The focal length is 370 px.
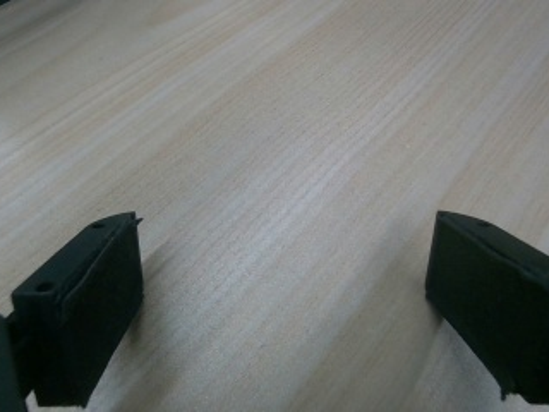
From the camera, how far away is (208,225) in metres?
0.111

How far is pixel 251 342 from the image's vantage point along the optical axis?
0.313ft

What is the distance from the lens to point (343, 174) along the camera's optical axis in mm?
123

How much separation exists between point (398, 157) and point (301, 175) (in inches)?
1.36

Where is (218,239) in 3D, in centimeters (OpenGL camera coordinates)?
(-1.7, -1.0, -10.9)

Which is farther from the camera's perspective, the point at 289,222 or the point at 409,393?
the point at 289,222

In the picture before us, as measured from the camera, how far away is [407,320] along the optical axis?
10.1cm

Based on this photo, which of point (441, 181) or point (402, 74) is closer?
point (441, 181)

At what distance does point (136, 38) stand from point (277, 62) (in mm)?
60

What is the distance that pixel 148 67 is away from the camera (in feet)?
0.471

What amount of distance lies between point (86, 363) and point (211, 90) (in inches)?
4.17

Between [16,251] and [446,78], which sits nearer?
[16,251]

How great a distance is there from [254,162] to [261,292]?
0.145ft

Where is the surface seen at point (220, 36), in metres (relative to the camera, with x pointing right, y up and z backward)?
(-0.023, 0.071, -0.154)

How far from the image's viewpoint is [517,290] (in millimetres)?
68

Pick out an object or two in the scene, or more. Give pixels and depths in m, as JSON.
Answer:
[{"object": "bench", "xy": [278, 129], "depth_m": 0.131}]

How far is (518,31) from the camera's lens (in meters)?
0.166

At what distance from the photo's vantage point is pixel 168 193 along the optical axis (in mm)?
116
